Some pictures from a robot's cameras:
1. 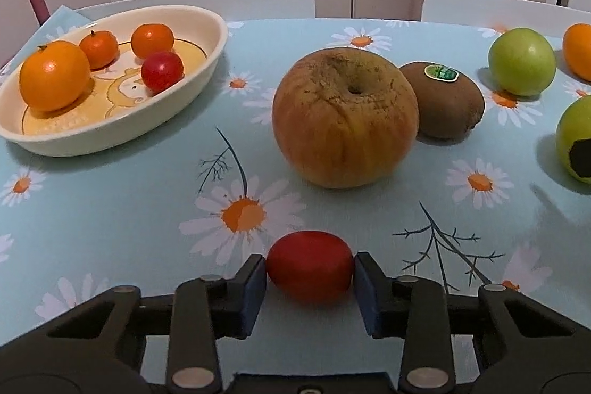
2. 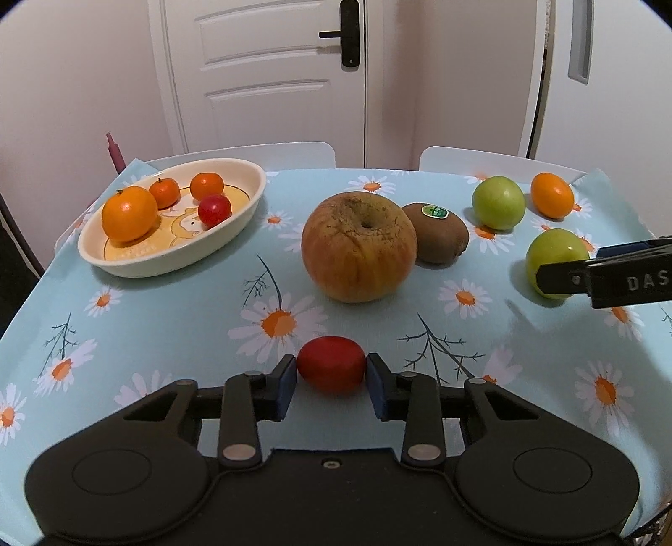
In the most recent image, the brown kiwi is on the right.
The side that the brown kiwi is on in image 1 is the right.
